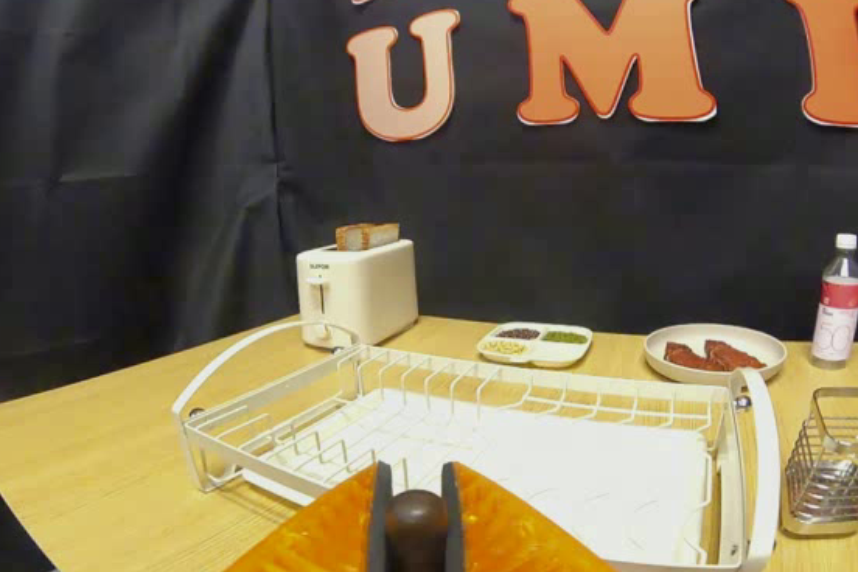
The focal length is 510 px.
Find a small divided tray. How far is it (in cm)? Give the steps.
Position in the image: (535, 344)
Edges: (481, 340), (588, 350)
Size in pixels = sqrt((588 - 481)**2 + (350 - 340)**2) = 107 px
True size ~ 15.5 cm
Depth = focal length * true size / size in pixels = 510 * 15.5 / 107 = 73.9 cm
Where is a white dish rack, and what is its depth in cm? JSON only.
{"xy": [491, 442], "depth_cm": 43.2}
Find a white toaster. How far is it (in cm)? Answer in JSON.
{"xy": [356, 291], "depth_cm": 69.9}
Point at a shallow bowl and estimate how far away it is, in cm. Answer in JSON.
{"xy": [714, 352], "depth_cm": 58.4}
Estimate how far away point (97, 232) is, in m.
0.901
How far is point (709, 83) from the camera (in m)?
0.679
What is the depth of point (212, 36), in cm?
104.2
